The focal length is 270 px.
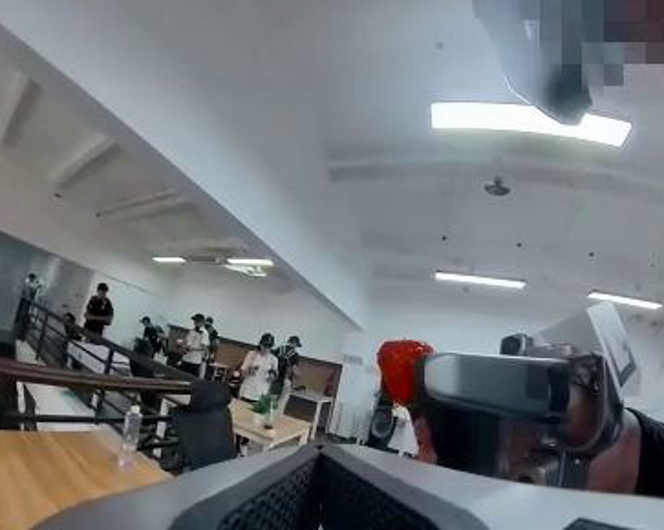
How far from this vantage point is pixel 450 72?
167.4cm

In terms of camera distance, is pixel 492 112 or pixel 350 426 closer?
pixel 492 112

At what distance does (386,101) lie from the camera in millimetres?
2036

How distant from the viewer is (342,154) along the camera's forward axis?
2618 millimetres

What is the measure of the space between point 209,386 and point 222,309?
407.5cm

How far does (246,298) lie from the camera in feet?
16.594

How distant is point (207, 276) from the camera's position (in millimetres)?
5440

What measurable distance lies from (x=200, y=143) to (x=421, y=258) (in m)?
3.200

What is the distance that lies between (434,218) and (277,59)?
86.31 inches

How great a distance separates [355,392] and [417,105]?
3707 millimetres

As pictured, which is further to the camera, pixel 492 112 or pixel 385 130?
pixel 385 130

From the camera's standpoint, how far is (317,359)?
433.4 centimetres

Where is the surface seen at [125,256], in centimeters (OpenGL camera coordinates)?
(-431.6, 31.5, -506.5)

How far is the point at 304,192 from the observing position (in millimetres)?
2351

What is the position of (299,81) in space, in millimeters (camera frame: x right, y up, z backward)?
(-242, 1443, -2026)

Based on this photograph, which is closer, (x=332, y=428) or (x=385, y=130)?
(x=385, y=130)

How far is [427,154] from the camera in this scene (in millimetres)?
2360
